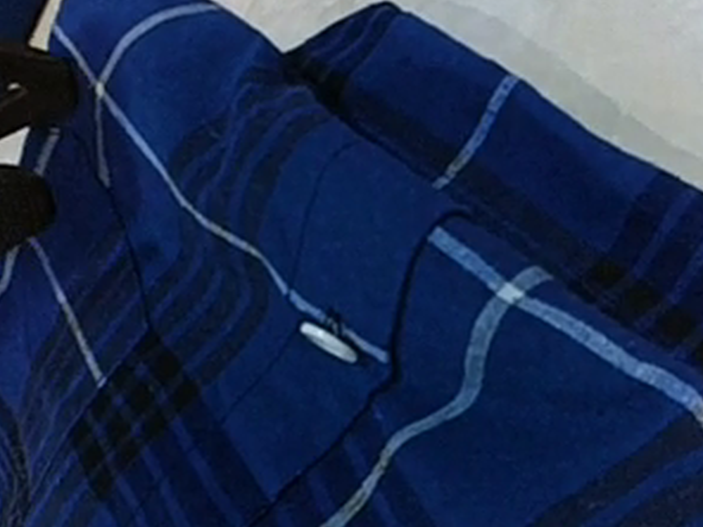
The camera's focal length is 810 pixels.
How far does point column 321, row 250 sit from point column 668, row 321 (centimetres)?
around 6.4 centimetres

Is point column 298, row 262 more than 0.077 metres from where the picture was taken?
yes

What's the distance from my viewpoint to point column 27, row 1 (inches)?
around 17.2 inches

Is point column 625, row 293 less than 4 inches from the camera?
no

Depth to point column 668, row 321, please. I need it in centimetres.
around 13.8 centimetres

